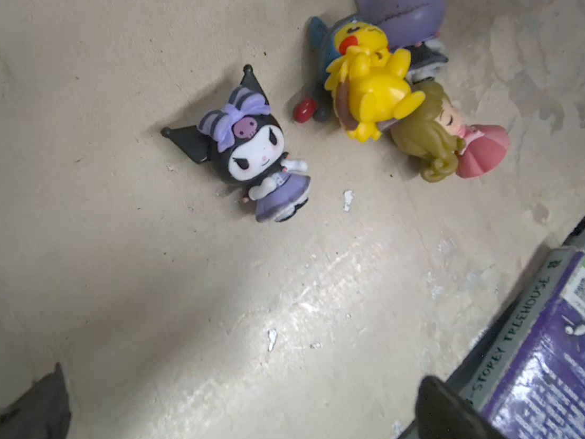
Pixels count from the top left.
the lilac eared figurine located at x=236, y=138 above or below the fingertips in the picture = above
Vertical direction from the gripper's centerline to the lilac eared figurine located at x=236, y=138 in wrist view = up
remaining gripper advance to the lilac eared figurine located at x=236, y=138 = 0.086m
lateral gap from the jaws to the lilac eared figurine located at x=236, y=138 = 0.001m left
